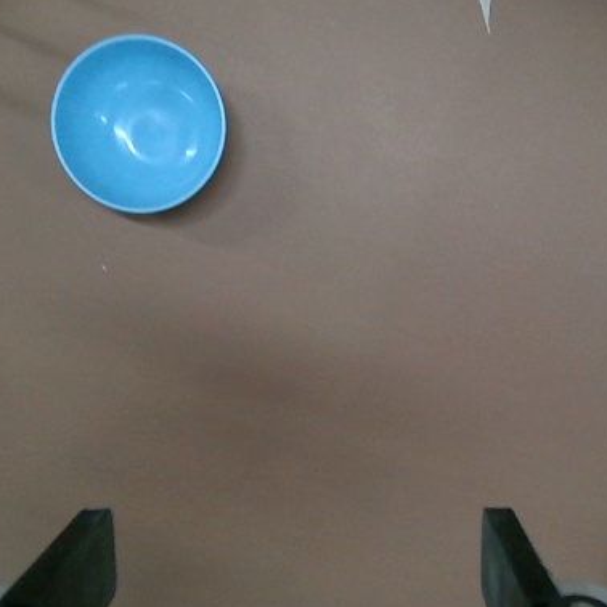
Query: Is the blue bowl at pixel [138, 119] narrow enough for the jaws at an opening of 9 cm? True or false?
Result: False.
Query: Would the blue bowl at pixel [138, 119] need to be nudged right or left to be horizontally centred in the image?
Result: right
